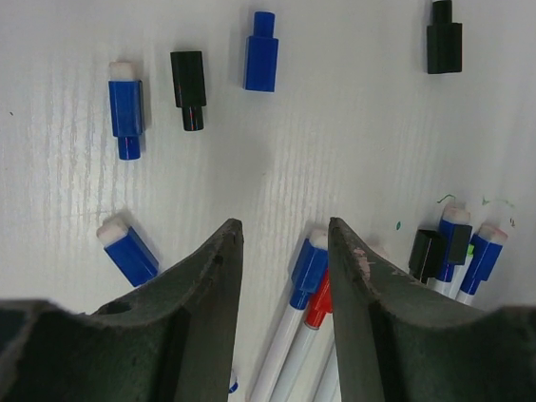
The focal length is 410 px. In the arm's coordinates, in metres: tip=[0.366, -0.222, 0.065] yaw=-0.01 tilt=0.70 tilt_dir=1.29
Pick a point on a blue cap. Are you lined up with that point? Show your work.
Blue cap: pixel (261, 45)
Going straight down, the gripper lands at: (261, 190)
Gap right in the image: about -0.001 m
Gap up in the image: about 0.067 m
Image right, in the arm's axes = (cos(yaw), sin(yaw)) = (cos(-0.01), sin(-0.01)) = (1.000, -0.010)
Image up, in the arm's axes = (-sin(yaw), cos(yaw)) = (0.010, 1.000)
Move = gap right * image right + gap up * image up = -0.001 * (1.000, -0.010) + 0.067 * (0.010, 1.000) = (0.000, 0.067) m
Goal = tip + move = (0.366, -0.222) + (0.000, 0.067) = (0.366, -0.155) m
Distance to move = sqrt(0.000^2 + 0.067^2) = 0.067 m
Lined up (within 0.02 m)? 0.067 >= 0.02, so no
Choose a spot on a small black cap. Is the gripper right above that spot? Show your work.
Small black cap: pixel (444, 31)
Going straight down, the gripper lands at: (261, 190)
Gap right in the image: about 0.084 m
Gap up in the image: about 0.075 m
Image right, in the arm's axes = (cos(yaw), sin(yaw)) = (cos(-0.01), sin(-0.01)) = (1.000, -0.010)
Image up, in the arm's axes = (-sin(yaw), cos(yaw)) = (0.010, 1.000)
Move = gap right * image right + gap up * image up = 0.084 * (1.000, -0.010) + 0.075 * (0.010, 1.000) = (0.085, 0.074) m
Goal = tip + move = (0.366, -0.222) + (0.085, 0.074) = (0.451, -0.148) m
Distance to move = sqrt(0.085^2 + 0.074^2) = 0.113 m
Lined up (within 0.02 m)? 0.113 >= 0.02, so no
